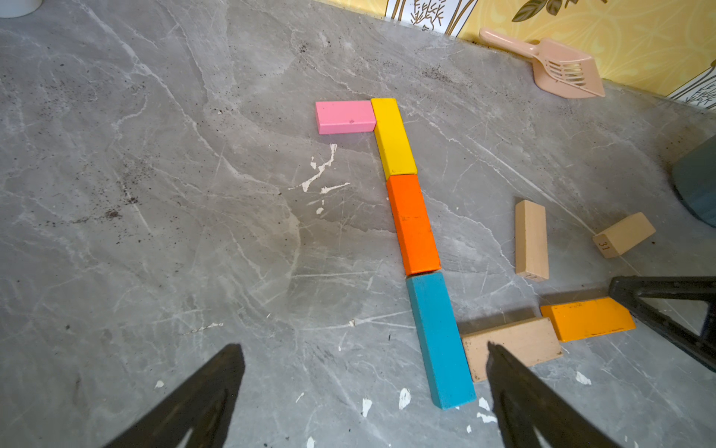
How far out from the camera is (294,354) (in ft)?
0.60

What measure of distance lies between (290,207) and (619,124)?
0.49m

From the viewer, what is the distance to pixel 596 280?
263 millimetres

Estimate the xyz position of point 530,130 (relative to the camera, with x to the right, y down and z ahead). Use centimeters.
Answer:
(22.5, -10.7, 33.0)

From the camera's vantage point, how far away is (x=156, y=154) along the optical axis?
219 millimetres

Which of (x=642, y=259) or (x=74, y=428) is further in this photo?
(x=642, y=259)

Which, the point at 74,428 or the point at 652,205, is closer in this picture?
the point at 74,428

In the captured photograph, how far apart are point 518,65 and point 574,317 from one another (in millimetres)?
342

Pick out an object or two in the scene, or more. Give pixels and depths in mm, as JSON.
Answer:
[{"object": "tan block", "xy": [624, 233], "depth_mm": 275}]

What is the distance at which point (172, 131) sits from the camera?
9.03 inches

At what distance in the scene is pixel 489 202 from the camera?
27.3 cm

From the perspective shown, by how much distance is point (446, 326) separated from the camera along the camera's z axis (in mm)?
201

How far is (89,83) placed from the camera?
0.753 ft

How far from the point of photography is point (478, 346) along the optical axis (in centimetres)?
20.0

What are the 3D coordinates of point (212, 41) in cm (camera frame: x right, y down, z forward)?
(-16.4, -18.3, 27.8)

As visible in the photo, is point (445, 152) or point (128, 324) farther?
point (445, 152)

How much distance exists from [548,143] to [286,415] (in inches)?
15.74

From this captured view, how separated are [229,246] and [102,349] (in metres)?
0.10
